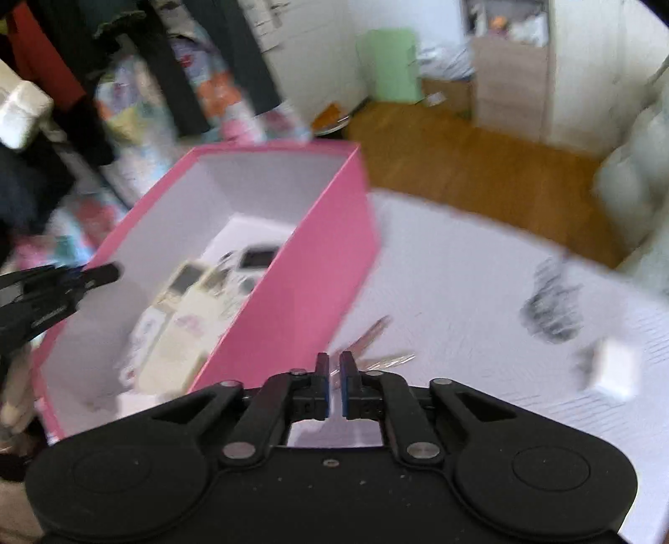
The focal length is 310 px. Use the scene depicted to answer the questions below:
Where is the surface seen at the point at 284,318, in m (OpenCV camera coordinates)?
(-0.028, 0.016, 0.182)

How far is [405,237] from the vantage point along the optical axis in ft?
0.93

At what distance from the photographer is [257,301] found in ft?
0.52

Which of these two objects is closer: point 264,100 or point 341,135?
point 264,100

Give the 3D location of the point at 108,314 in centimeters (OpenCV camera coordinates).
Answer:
(-22.9, 2.4, 26.0)

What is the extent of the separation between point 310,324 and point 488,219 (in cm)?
122.8

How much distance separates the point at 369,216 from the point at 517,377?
0.562 ft

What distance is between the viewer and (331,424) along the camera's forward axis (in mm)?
209

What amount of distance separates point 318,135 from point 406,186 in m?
0.51

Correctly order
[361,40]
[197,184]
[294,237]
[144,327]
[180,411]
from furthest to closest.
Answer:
[361,40]
[197,184]
[144,327]
[294,237]
[180,411]

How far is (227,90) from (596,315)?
1100 mm

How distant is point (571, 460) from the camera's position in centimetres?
4.3

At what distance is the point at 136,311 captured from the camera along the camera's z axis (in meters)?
0.29

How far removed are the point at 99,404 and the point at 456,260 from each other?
1.282ft

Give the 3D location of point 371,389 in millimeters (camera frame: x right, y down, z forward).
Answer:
(13, 31, 95)

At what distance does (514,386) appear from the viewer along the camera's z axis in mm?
189

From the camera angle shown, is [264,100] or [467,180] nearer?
[264,100]

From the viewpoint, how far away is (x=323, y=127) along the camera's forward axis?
55.93 inches

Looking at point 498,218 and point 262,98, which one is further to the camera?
point 498,218

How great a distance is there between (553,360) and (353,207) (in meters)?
0.19

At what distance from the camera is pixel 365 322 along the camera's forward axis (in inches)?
9.75

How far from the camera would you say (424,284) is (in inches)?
9.96

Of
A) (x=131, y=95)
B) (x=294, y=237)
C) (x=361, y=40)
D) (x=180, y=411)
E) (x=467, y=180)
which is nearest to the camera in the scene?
(x=180, y=411)
